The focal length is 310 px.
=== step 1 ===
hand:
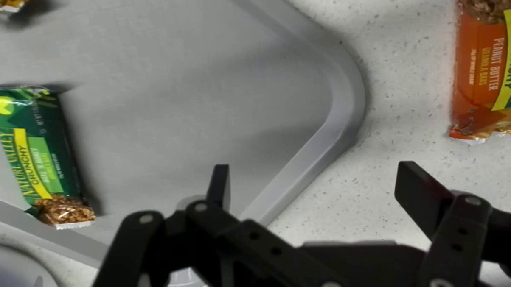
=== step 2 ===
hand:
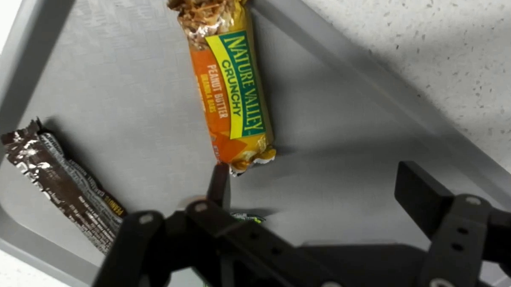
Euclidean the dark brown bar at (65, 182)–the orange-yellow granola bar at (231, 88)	141mm
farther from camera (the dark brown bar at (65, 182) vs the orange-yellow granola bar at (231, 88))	the dark brown bar
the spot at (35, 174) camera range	221mm
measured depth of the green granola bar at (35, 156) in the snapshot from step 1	234mm
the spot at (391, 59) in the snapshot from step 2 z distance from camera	210mm
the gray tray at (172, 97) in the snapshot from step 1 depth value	233mm
